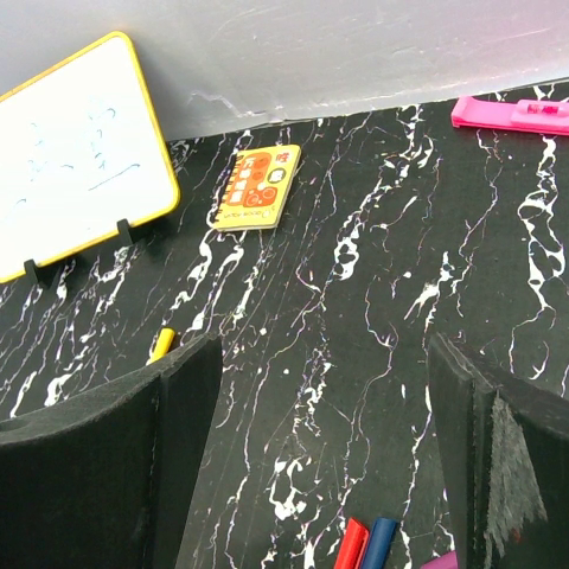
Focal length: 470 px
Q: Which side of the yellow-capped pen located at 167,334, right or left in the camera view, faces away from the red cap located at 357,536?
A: Left.
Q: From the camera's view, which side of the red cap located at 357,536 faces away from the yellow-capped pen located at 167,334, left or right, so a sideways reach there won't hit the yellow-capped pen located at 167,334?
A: Right.
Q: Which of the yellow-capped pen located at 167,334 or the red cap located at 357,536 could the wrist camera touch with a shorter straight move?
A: The red cap.
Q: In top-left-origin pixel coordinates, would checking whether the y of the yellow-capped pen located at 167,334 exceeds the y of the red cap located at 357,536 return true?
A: No.
